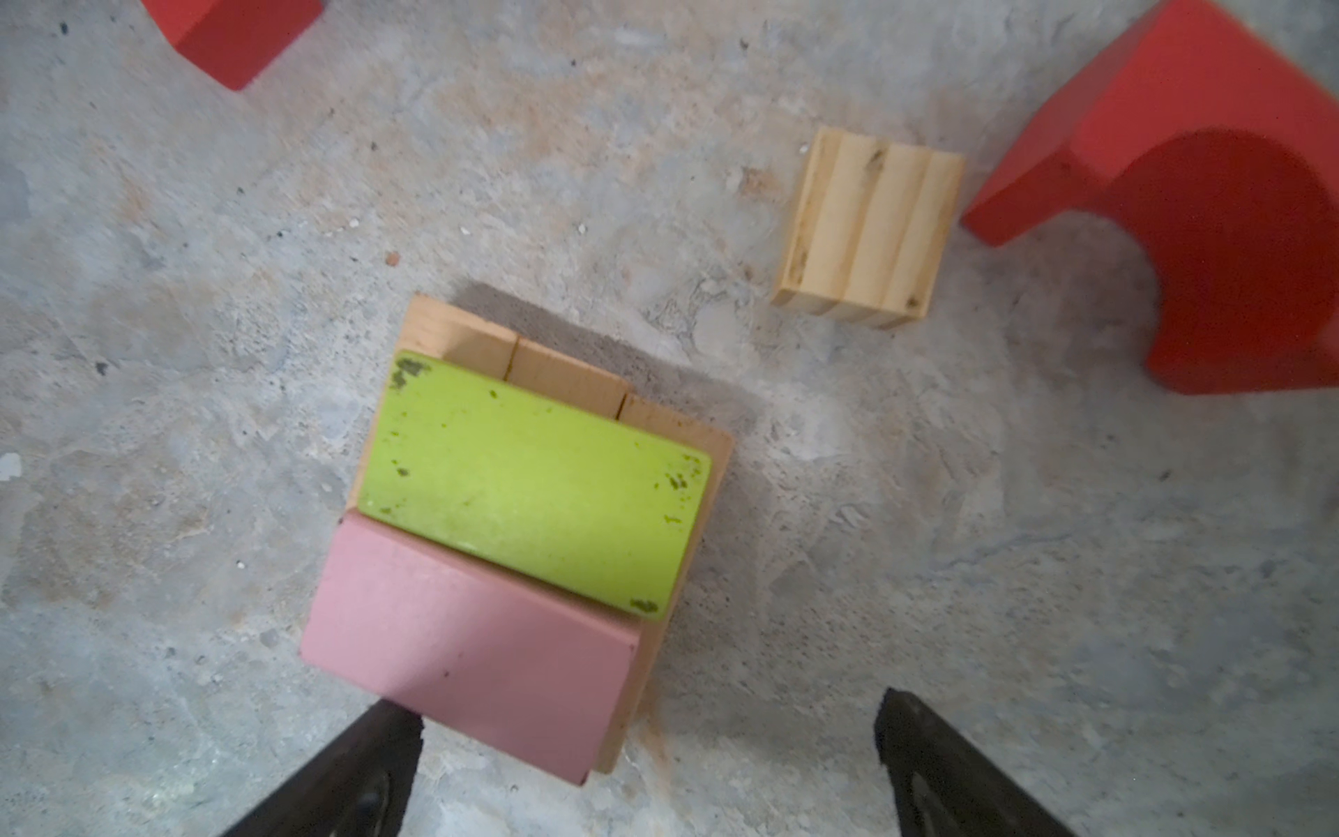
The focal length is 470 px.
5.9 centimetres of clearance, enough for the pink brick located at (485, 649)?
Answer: yep
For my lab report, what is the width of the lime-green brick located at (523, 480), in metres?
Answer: roughly 0.030 metres
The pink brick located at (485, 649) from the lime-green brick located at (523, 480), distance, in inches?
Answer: roughly 1.2 inches
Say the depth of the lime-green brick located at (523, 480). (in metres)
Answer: roughly 0.085 metres
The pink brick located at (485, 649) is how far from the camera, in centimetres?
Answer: roughly 8.7 centimetres
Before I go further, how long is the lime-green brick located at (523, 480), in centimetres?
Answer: roughly 6.0 centimetres
